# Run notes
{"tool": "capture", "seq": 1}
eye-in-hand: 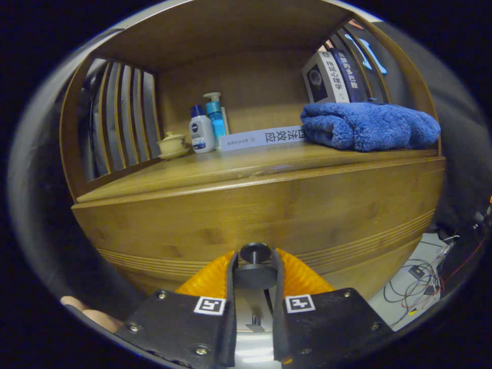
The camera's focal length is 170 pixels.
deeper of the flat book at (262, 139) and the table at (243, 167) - The flat book
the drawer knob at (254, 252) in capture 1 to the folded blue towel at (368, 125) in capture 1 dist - 6.3 inches
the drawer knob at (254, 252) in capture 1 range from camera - 5.0 inches
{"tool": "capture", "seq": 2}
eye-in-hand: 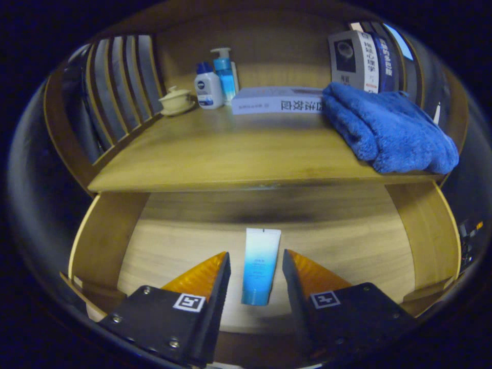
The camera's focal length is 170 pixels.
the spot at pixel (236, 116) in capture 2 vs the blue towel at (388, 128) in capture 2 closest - The blue towel at (388, 128) in capture 2
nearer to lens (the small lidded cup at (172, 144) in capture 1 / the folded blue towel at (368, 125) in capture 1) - The folded blue towel
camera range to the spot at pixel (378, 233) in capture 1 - 4.8 inches
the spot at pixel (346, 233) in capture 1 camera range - 4.9 inches
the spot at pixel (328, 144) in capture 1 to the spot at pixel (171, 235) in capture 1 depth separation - 1.8 inches
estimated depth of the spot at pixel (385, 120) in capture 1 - 4.1 inches
